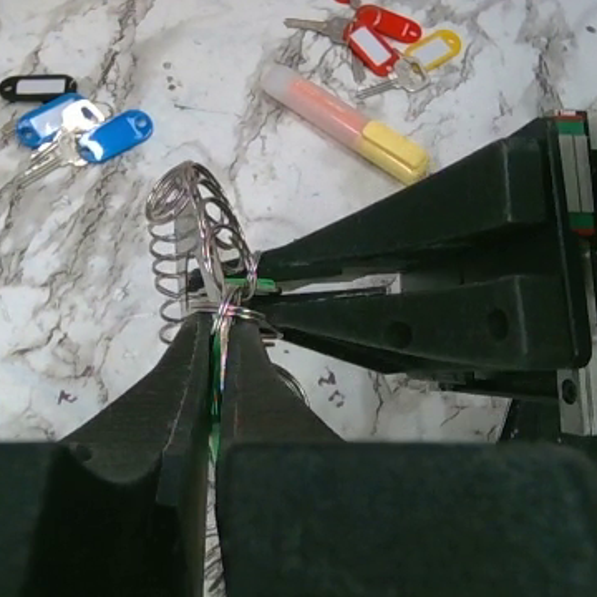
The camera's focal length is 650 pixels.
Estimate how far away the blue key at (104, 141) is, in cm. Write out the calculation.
Physical span ≈ 4.8 cm
Edges: (80, 154), (149, 119)
Span in pixels = √((149 − 80)² + (154 − 119)²) = 77 px
Distance from the camera = focal length × physical span ÷ span in pixels = 650 × 4.8 ÷ 77 = 40.5 cm
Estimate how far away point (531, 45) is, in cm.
46.5
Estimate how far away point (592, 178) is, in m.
0.154
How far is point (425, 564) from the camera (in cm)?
3.0
